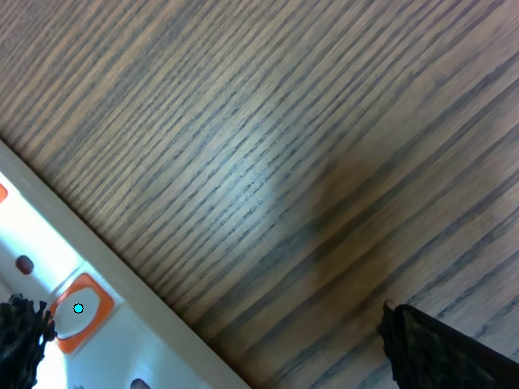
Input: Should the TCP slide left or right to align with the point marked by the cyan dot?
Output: left
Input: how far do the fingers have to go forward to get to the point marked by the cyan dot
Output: 1.6 centimeters
